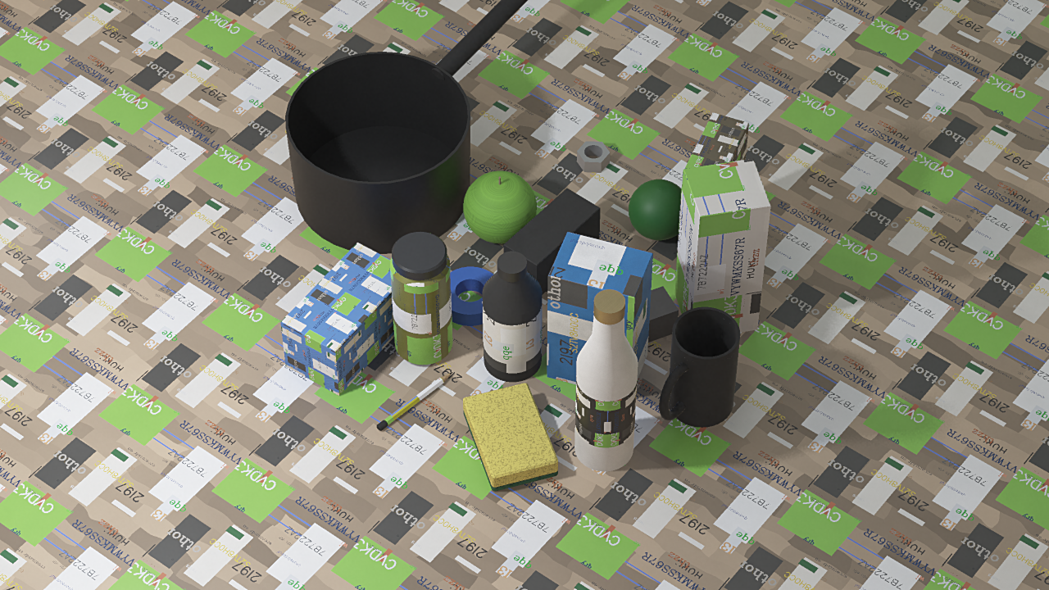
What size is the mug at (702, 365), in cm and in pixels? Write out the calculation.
Actual size ≈ 12.5 cm
Edge pixels: (692, 425), (713, 308)
Size in the image = √((713 − 692)² + (425 − 308)²) = 119 px
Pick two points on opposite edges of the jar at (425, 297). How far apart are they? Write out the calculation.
Actual size ≈ 6.0 cm
Edge pixels: (392, 299), (451, 297)
Size in the image = √((451 − 392)² + (299 − 297)²) = 59 px
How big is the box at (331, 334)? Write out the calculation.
Actual size ≈ 14.1 cm
Edge pixels: (297, 372), (389, 272)
Size in the image = √((389 − 297)² + (372 − 272)²) = 136 px
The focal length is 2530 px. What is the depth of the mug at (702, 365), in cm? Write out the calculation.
Distance from the camera = focal length × actual size / size in the image = 2530 × 12.5 / 119 = 265.8 cm
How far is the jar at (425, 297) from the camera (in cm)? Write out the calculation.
Distance from the camera = focal length × actual size / size in the image = 2530 × 6.0 / 59 = 257.3 cm
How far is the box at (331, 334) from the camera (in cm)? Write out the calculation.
Distance from the camera = focal length × actual size / size in the image = 2530 × 14.1 / 136 = 262.3 cm
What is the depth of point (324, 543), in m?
2.504
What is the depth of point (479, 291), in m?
2.714
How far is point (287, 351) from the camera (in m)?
2.628
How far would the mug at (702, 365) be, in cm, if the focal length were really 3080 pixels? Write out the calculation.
Distance from the camera = focal length × actual size / size in the image = 3080 × 12.5 / 119 = 323.5 cm
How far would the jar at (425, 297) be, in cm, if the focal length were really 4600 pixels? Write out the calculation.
Distance from the camera = focal length × actual size / size in the image = 4600 × 6.0 / 59 = 467.8 cm
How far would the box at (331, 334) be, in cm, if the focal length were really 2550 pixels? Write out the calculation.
Distance from the camera = focal length × actual size / size in the image = 2550 × 14.1 / 136 = 264.4 cm
